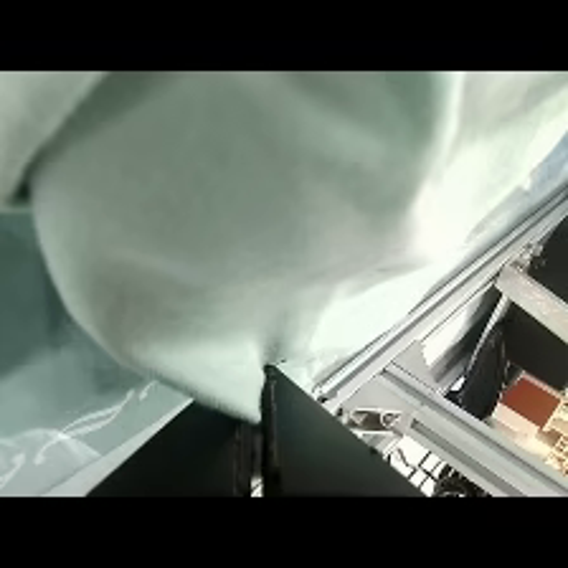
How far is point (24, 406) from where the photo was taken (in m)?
0.147

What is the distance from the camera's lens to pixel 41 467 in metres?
0.168
